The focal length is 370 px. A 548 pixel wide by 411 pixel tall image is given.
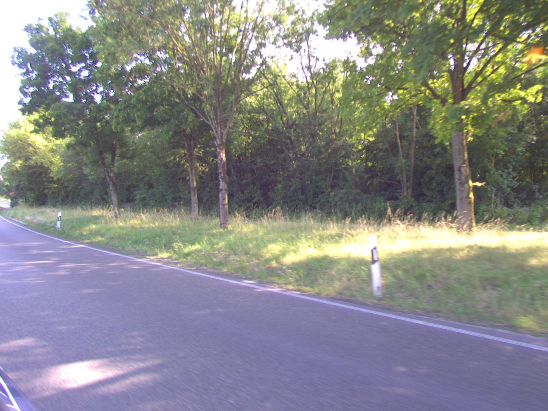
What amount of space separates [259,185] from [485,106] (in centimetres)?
1978

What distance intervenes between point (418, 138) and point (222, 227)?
14.9m

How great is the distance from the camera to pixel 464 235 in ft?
40.8

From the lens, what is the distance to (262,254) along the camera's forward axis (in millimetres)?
10311

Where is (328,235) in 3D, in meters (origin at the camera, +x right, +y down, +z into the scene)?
(2.04, 1.09, 13.78)

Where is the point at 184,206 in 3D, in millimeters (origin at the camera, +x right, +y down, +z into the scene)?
(-7679, 38, 32723)

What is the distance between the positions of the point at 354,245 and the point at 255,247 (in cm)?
334

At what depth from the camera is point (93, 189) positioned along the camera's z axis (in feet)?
159

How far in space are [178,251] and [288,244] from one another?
3295 millimetres

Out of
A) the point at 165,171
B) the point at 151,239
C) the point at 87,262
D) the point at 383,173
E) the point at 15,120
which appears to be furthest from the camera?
the point at 15,120

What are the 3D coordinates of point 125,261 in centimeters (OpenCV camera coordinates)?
(-404, 148, 1046)

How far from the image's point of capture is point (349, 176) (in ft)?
77.2

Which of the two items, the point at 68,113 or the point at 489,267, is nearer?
the point at 489,267

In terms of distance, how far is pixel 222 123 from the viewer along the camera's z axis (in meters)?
17.4

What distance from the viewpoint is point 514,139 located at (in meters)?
21.8

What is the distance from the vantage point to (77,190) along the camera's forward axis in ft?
175

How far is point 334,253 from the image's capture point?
9.44 meters

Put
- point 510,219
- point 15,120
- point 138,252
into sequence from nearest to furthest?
point 138,252 < point 510,219 < point 15,120

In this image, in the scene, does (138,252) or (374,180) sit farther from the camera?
(374,180)

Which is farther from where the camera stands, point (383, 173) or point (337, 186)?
point (383, 173)

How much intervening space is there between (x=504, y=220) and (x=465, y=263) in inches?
540

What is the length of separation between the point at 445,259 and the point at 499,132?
1305cm

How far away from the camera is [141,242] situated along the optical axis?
47.8ft
